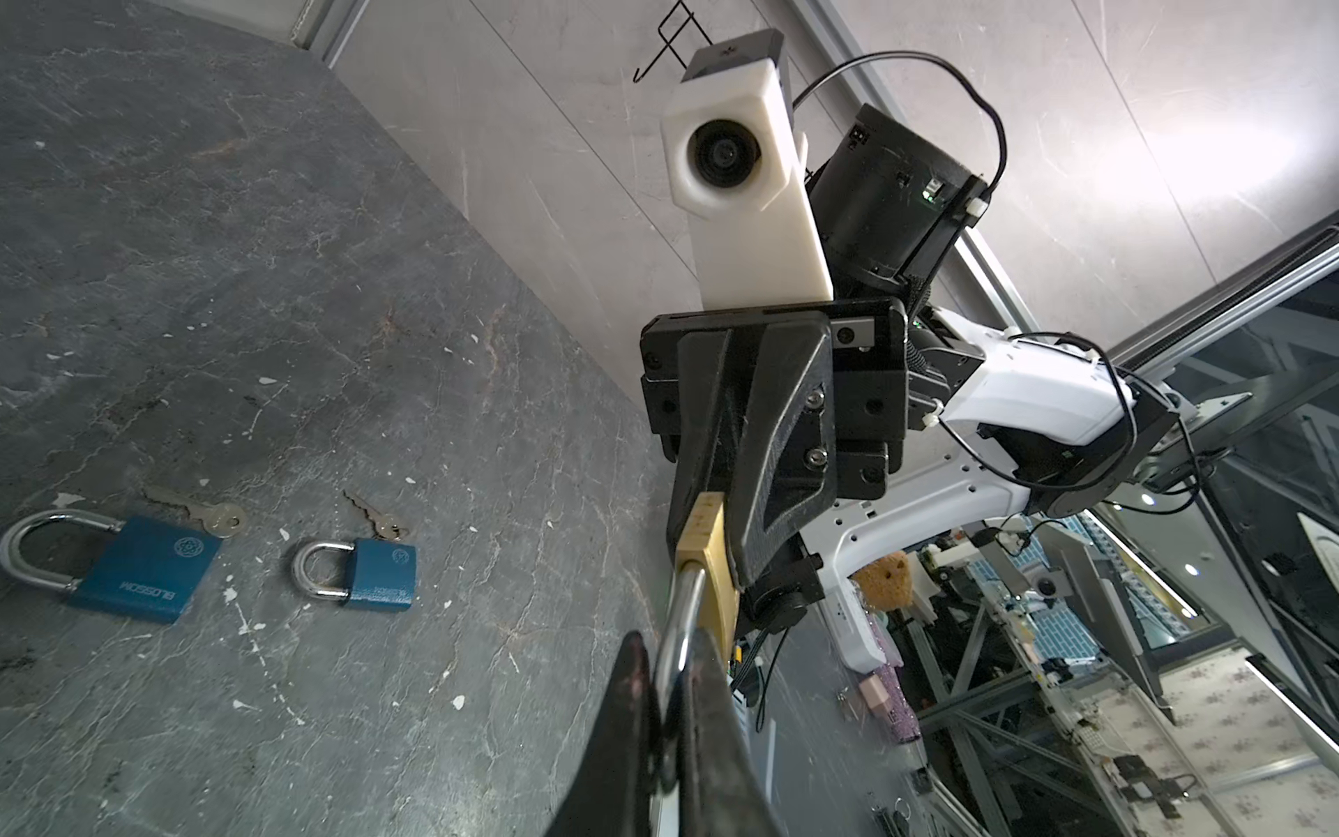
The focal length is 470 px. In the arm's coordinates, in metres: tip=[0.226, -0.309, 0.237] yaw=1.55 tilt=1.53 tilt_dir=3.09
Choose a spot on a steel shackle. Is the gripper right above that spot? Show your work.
Steel shackle: at (677, 630)
Going straight down, the gripper lands at: (664, 667)
Offset right in the image ≈ -0.006 m (measured parallel to the ground, though from here the point appears right of the landing spot)
Offset up in the image ≈ 0.000 m
Image right, in the arm's axes = (cos(yaw), sin(yaw)) = (cos(1.55), sin(1.55)) = (0.021, 1.000)
Image up, in the arm's axes = (-sin(yaw), cos(yaw)) = (-1.000, 0.021)
Move = offset right × image right + offset up × image up = -0.006 × (0.021, 1.000) + 0.000 × (-1.000, 0.021) = (0.000, -0.006) m
Target = tip + move = (0.226, -0.309) + (0.000, -0.006) = (0.226, -0.315) m
Distance to move = √(0.000² + (-0.006)²) = 0.006 m
Lined up (within 0.02 m)? 0.006 < 0.02, so yes
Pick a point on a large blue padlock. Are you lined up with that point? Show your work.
Large blue padlock: at (138, 572)
Going straight down, the gripper lands at: (664, 667)
Offset right in the image ≈ -0.116 m
Offset up in the image ≈ 0.085 m
Image right, in the arm's axes = (cos(yaw), sin(yaw)) = (cos(1.55), sin(1.55)) = (0.021, 1.000)
Image up, in the arm's axes = (-sin(yaw), cos(yaw)) = (-1.000, 0.021)
Move = offset right × image right + offset up × image up = -0.116 × (0.021, 1.000) + 0.085 × (-1.000, 0.021) = (-0.087, -0.114) m
Target = tip + move = (0.226, -0.309) + (-0.087, -0.114) = (0.139, -0.423) m
Distance to move = √((-0.087)² + (-0.114)²) = 0.143 m
Lined up (within 0.02 m)? 0.143 ≥ 0.02, so no
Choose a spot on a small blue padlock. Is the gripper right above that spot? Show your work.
Small blue padlock: at (377, 576)
Going straight down, the gripper lands at: (664, 667)
Offset right in the image ≈ -0.034 m
Offset up in the image ≈ 0.134 m
Image right, in the arm's axes = (cos(yaw), sin(yaw)) = (cos(1.55), sin(1.55)) = (0.021, 1.000)
Image up, in the arm's axes = (-sin(yaw), cos(yaw)) = (-1.000, 0.021)
Move = offset right × image right + offset up × image up = -0.034 × (0.021, 1.000) + 0.134 × (-1.000, 0.021) = (-0.135, -0.031) m
Target = tip + move = (0.226, -0.309) + (-0.135, -0.031) = (0.091, -0.340) m
Distance to move = √((-0.135)² + (-0.031)²) = 0.139 m
Lined up (within 0.02 m)? 0.139 ≥ 0.02, so no
